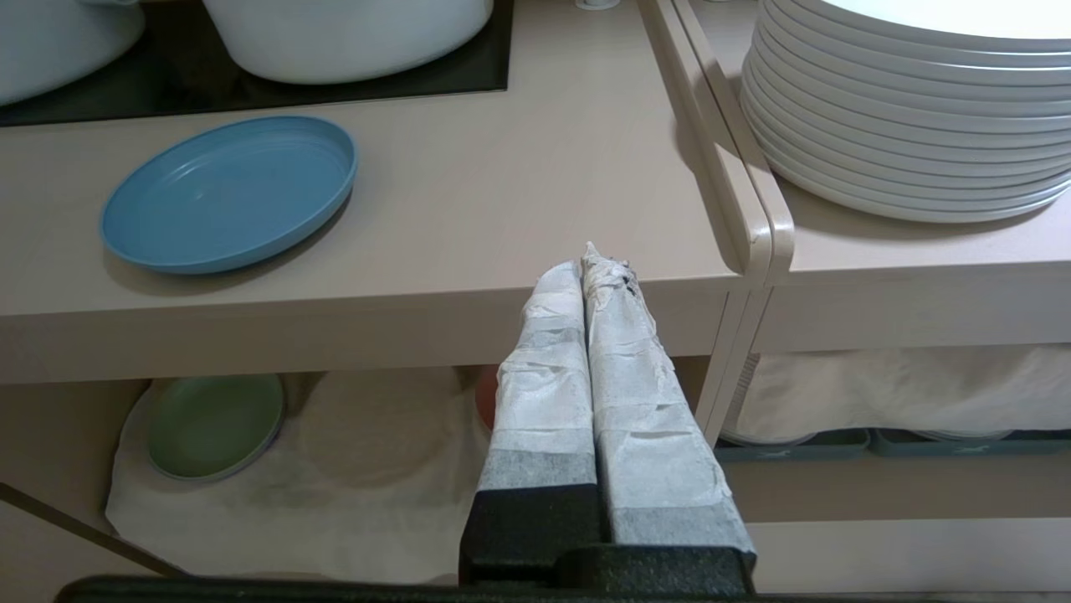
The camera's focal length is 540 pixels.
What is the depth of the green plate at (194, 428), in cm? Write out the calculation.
True span ~ 20.0 cm
Edge pixels: (148, 431), (281, 425)
Span in the image = sqrt((281 - 148)**2 + (431 - 425)**2) = 133 px
Distance = focal length * true span / span in the image = 540 * 20.0 / 133 = 81.2 cm
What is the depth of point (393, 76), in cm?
56.4
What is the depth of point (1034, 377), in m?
0.65
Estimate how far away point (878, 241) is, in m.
0.36
